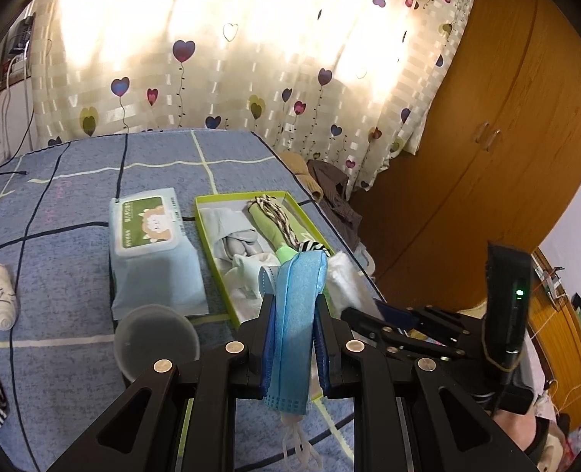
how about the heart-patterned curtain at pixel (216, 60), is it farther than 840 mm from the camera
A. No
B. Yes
A. No
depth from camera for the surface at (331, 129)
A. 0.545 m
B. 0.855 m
B. 0.855 m
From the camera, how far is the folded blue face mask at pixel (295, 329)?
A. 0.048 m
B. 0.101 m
B. 0.101 m
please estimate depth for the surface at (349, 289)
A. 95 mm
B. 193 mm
B. 193 mm
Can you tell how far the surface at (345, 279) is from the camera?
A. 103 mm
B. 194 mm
B. 194 mm
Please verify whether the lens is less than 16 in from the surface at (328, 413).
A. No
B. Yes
B. Yes
